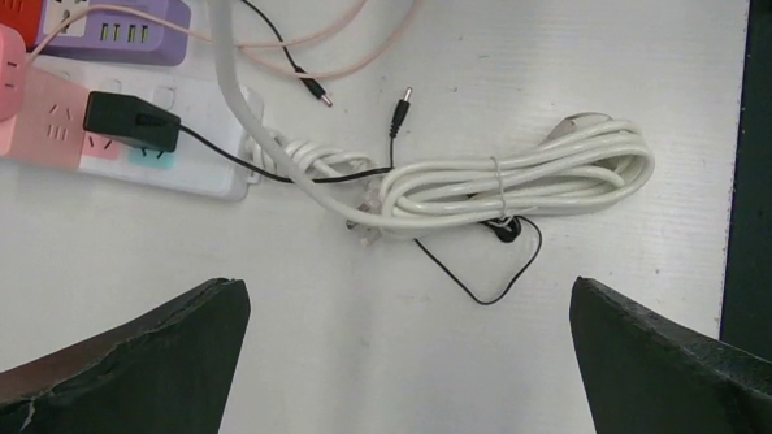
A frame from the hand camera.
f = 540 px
For the shortest reach from an image edge to the purple USB strip at 117,21, should the arm enter from the left or right edge?
left

Which way should the gripper drift, left or right, to steer clear of the purple USB strip at 117,21?
right

